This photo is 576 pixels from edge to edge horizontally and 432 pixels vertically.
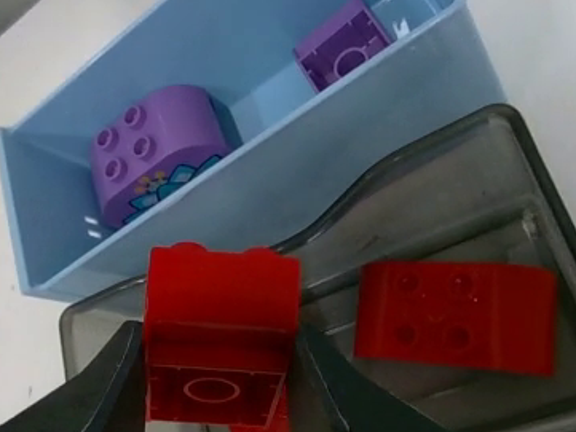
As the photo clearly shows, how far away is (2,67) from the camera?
38.4 cm

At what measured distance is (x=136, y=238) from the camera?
200mm

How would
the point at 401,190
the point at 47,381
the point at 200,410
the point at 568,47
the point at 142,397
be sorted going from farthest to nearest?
the point at 47,381
the point at 568,47
the point at 401,190
the point at 200,410
the point at 142,397

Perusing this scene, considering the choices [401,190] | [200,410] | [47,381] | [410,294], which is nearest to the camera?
[200,410]

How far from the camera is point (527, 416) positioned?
196 millimetres

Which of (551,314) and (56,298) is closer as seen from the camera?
(551,314)

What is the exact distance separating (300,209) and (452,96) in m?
0.060

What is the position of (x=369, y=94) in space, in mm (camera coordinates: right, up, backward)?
(22, 33, -178)

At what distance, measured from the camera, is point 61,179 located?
249mm

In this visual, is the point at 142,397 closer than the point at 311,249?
Yes

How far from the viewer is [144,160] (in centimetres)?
23.9

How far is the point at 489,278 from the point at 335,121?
66 millimetres

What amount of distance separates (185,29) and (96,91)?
0.143 ft

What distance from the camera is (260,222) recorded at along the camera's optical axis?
21.5 centimetres

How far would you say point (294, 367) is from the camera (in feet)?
0.425

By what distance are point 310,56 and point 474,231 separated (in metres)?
0.088

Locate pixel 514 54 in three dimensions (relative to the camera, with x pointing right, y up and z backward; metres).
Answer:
(0.079, 0.057, -0.232)

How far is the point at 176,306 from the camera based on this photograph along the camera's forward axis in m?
0.127

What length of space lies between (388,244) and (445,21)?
0.081 metres

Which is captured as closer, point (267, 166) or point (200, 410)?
point (200, 410)

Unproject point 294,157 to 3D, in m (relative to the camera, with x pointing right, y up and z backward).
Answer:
(0.002, 0.017, -0.190)

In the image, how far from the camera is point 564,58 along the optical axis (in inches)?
8.81
